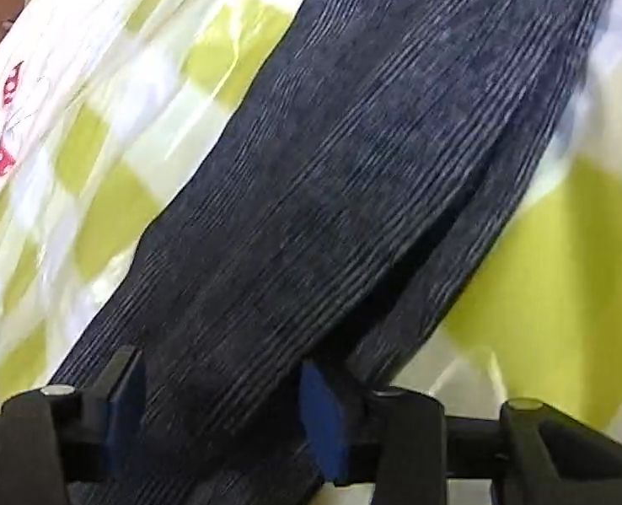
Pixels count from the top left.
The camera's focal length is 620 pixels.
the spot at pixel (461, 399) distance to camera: 12.9 centimetres
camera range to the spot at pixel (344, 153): 17.9 centimetres
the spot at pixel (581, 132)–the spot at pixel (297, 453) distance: 10.1 centimetres
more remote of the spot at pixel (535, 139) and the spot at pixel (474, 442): The spot at pixel (535, 139)
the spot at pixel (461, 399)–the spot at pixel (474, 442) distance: 3.8 centimetres
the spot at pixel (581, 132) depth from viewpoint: 13.7 centimetres
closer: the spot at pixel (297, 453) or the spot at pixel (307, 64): The spot at pixel (297, 453)
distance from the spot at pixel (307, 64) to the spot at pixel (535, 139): 11.8 centimetres
